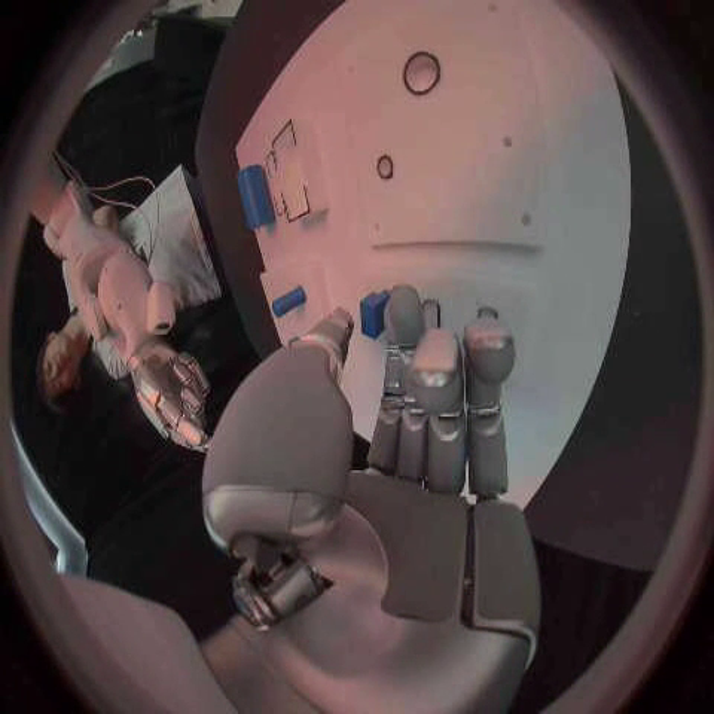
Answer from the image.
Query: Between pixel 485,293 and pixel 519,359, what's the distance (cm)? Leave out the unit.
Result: 4.2
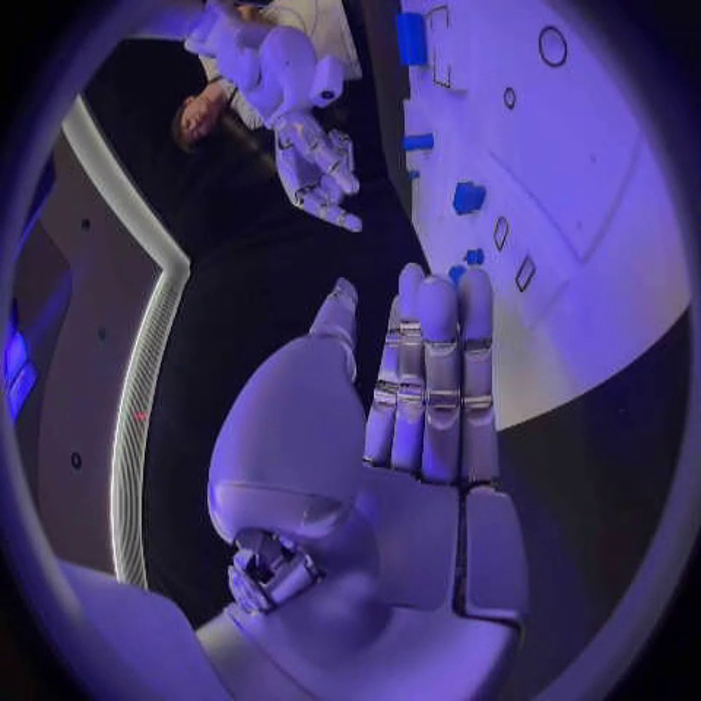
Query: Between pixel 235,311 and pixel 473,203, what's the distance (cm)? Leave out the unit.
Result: 106.4
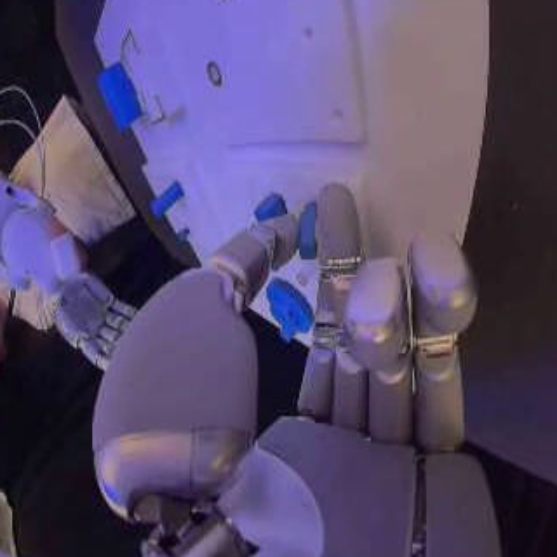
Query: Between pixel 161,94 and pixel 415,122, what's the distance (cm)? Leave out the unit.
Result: 19.1
